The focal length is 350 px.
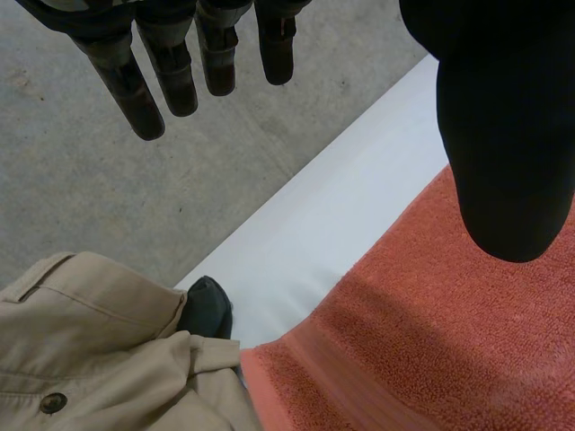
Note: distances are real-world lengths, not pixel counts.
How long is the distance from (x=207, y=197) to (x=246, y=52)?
28.1 cm

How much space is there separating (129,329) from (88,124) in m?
0.435

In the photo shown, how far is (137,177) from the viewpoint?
62.1 cm

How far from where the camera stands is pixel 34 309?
0.237 m

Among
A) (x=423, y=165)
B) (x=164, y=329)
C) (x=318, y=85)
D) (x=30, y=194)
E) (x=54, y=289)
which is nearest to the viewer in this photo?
(x=54, y=289)

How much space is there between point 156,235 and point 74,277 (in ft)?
1.310

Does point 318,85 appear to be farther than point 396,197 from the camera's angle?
Yes

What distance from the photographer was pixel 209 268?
0.613 metres

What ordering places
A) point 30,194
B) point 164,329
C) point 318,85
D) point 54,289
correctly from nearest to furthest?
point 54,289
point 164,329
point 30,194
point 318,85

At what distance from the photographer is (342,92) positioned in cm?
74.0

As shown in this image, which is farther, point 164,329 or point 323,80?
point 323,80

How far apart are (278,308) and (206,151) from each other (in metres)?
0.397

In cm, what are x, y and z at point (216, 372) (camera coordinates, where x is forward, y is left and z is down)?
(28.4, 5.8, 12.4)

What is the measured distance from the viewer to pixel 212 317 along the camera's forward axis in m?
0.354

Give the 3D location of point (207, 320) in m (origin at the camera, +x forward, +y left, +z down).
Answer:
(0.348, 0.080, 0.101)

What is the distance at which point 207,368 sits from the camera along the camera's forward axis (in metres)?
0.284

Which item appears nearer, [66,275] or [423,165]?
[66,275]

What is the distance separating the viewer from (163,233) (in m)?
0.649

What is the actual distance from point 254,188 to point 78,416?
52.1 cm

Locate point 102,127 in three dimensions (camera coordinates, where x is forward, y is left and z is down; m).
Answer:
(0.591, 0.313, -0.155)

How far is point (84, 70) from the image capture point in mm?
571

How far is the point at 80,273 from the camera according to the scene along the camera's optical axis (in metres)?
0.258

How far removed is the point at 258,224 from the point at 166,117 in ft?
0.821
